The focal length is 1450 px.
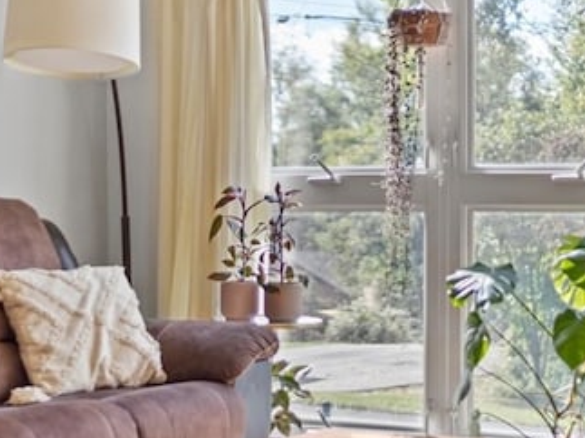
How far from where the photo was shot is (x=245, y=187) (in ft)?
17.3

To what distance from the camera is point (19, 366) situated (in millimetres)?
4478

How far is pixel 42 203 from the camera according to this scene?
215 inches

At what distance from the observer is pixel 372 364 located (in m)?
5.33

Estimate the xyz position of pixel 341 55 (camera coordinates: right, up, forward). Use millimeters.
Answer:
(182, 611, 5381)

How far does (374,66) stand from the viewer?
17.4ft

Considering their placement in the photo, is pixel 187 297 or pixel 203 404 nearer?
pixel 203 404

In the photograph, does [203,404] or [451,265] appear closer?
[203,404]

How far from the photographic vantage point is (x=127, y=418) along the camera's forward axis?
158 inches

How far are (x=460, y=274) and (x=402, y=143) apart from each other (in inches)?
22.1

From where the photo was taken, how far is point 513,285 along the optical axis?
477 centimetres

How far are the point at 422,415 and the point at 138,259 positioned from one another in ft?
4.23

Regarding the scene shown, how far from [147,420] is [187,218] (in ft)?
4.62

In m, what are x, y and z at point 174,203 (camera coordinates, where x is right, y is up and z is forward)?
(-0.44, 0.06, 5.43)

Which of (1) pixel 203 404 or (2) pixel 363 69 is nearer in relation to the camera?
(1) pixel 203 404

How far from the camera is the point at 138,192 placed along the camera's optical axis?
18.7 ft

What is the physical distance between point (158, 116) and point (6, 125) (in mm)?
619

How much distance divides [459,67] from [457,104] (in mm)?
129

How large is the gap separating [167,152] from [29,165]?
1.69 ft

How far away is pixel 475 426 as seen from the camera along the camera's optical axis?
5.03 meters

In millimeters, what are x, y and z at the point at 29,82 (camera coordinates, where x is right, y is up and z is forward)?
(-979, 510, 5387)
